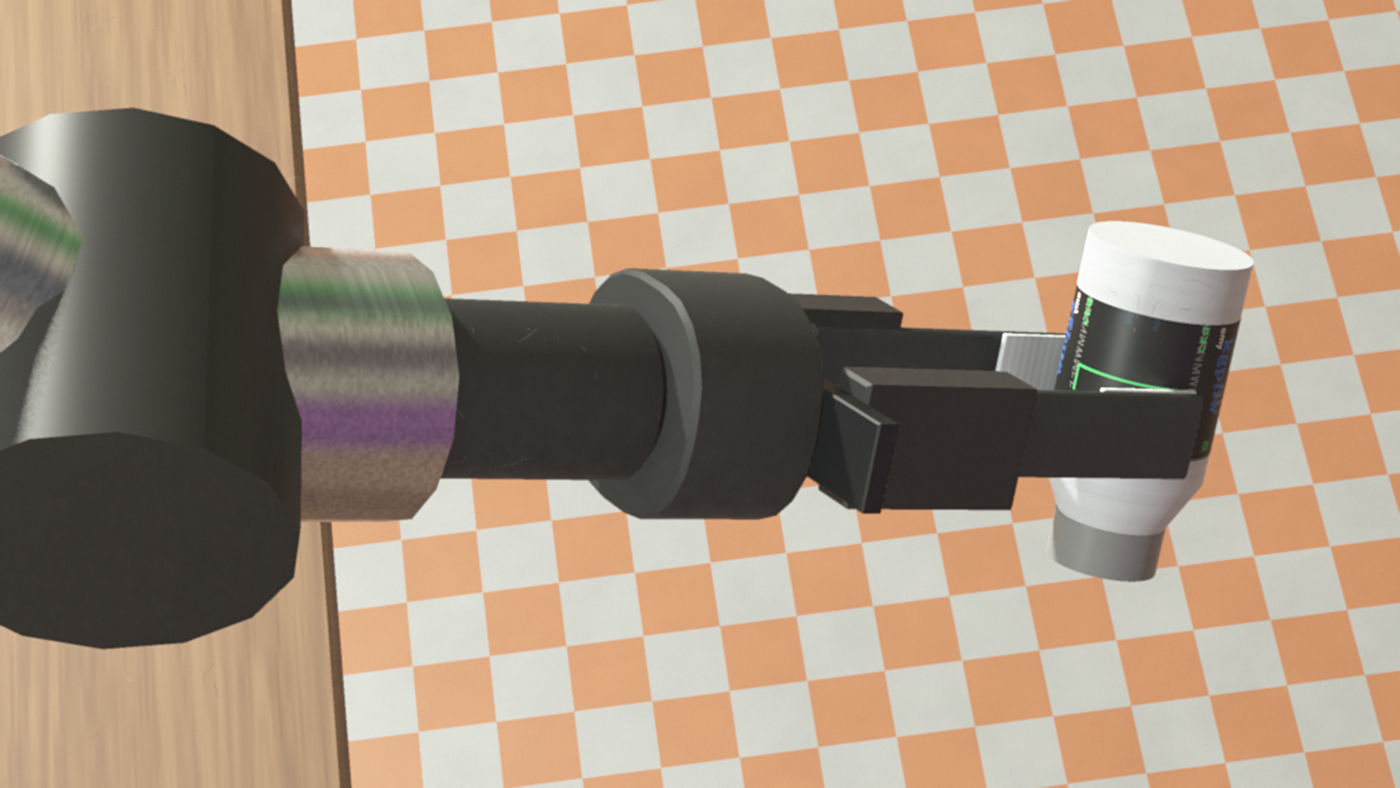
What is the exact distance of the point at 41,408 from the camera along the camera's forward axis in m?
0.793

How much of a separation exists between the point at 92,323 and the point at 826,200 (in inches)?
71.30

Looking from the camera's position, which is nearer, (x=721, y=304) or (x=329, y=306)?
(x=329, y=306)

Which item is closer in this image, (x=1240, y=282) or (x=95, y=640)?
(x=95, y=640)

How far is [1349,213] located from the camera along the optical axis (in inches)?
101.14

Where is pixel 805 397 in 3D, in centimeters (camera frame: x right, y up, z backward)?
(2.5, -0.1, -90.5)

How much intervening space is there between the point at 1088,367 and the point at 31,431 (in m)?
0.308

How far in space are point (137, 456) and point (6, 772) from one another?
0.608 m

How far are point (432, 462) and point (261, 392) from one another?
56 mm

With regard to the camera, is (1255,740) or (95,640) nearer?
(95,640)

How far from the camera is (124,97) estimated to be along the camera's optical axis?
5.150 ft

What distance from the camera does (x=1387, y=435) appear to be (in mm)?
2456

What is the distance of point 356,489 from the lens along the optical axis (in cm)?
85.5

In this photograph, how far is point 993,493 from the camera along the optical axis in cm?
93.2

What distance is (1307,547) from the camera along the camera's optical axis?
94.76 inches

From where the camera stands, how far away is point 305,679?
4.568ft

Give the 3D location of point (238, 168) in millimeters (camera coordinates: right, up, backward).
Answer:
(-104, 51, -848)

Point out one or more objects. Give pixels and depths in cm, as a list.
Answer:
- bottle [1144, 340]: 96.9 cm
